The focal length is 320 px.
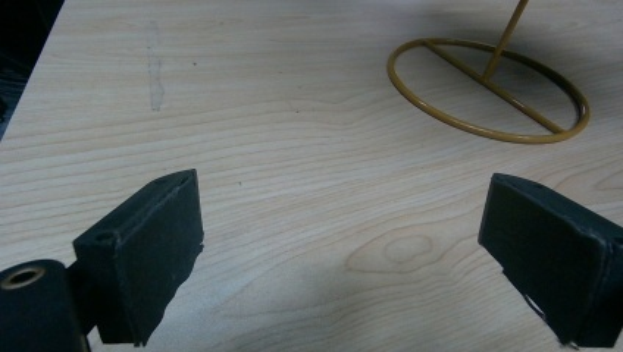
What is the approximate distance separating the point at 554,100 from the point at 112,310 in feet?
1.063

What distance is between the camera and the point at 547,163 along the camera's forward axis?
20.2cm

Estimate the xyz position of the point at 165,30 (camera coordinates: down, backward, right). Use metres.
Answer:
(-0.138, -0.298, -0.138)

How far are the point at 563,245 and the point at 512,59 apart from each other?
314 millimetres

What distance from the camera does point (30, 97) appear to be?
0.209 m

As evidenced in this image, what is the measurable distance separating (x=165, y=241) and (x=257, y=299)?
66mm

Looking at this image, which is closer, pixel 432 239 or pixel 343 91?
pixel 432 239

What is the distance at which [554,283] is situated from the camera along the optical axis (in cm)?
7.0

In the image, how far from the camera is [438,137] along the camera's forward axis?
214mm

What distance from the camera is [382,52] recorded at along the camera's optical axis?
29.9 centimetres

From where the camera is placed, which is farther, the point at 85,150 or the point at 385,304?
the point at 85,150

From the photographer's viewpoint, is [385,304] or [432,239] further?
[432,239]

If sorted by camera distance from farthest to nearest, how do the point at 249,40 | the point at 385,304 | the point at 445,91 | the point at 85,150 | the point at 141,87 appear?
1. the point at 249,40
2. the point at 445,91
3. the point at 141,87
4. the point at 85,150
5. the point at 385,304

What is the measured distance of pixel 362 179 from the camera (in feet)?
0.592

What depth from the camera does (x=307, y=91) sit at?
24.0 centimetres

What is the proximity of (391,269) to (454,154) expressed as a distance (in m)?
0.098

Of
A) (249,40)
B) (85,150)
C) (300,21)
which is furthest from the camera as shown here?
(300,21)

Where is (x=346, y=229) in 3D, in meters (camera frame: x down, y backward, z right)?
(0.026, -0.155, 0.017)

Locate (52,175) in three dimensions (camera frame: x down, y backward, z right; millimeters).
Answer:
(-1, -164, -134)

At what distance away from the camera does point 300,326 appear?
122 mm

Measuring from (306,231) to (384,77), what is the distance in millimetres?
170

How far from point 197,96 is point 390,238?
0.537ft

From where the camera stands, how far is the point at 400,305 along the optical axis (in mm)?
131
